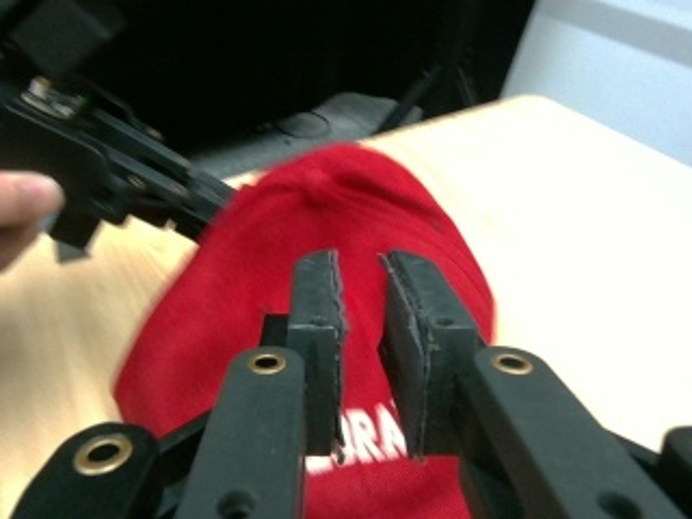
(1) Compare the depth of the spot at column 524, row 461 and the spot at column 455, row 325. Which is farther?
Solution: The spot at column 455, row 325
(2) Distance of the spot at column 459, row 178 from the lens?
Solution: Approx. 41.4 centimetres
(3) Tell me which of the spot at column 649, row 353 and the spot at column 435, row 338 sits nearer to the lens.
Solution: The spot at column 435, row 338
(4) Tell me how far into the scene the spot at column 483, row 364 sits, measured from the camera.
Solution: Approx. 7.0 centimetres
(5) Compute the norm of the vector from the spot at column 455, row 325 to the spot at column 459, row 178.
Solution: Approx. 35.6 centimetres
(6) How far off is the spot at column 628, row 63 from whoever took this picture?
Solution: Approx. 129.5 centimetres
